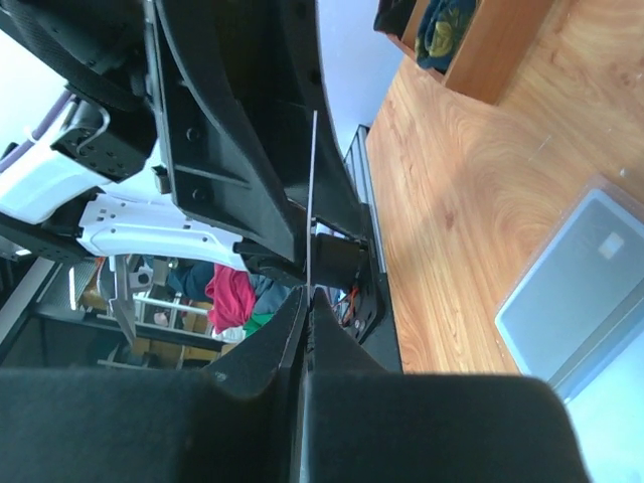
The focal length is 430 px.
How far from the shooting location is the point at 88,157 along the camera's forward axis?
32.4cm

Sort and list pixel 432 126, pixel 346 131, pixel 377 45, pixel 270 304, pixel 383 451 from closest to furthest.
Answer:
pixel 383 451 < pixel 432 126 < pixel 377 45 < pixel 346 131 < pixel 270 304

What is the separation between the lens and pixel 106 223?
47.9cm

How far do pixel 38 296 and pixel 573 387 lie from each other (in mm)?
4055

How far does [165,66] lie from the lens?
17.7 centimetres

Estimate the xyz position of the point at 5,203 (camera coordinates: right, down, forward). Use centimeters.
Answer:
(-31.2, -3.7, 42.6)

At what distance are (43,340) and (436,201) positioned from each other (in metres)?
3.99

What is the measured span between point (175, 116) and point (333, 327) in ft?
0.43

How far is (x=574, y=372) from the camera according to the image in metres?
0.20

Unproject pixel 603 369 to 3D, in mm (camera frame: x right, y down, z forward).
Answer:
(120, 55, 182)

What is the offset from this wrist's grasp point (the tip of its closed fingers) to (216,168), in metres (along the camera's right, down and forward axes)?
(-0.040, -0.050, 0.034)

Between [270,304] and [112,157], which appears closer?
[112,157]

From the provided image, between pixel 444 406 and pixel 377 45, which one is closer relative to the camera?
pixel 444 406

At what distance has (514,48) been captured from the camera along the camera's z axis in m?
0.32

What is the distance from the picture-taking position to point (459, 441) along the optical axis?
0.03 meters

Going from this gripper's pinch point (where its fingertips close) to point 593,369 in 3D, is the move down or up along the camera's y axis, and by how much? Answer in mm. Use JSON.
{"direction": "down", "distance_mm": 37}

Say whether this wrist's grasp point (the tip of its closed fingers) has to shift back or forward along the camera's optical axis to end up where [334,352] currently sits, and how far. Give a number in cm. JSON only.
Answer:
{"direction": "back", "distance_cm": 6.3}

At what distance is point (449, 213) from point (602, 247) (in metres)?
0.18

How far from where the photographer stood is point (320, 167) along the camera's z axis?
0.21 meters

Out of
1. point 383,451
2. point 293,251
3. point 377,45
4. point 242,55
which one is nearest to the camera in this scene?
point 383,451

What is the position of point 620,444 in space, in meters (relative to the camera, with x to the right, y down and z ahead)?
(0.118, 0.080, 0.168)

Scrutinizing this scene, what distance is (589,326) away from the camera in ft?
0.64

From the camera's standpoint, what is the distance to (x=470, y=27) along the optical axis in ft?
1.01

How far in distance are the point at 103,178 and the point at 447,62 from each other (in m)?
0.29

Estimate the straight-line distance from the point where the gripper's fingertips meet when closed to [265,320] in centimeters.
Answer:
76.0

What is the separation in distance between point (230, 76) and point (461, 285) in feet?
0.73

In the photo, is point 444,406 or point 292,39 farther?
point 292,39
